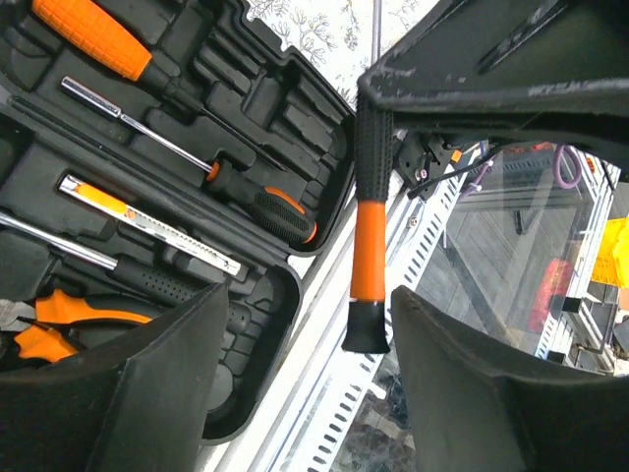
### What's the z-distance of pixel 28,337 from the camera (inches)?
Roughly 8.3 inches.

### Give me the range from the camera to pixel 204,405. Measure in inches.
Roughly 4.6 inches.

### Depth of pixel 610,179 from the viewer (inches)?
Roughly 33.1 inches.

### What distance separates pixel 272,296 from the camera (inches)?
Roughly 12.8 inches.

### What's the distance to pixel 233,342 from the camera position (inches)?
Roughly 11.6 inches.

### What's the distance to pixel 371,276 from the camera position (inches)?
Roughly 4.7 inches.

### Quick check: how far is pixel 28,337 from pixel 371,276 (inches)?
Roughly 8.1 inches.

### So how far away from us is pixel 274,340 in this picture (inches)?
Roughly 12.2 inches.

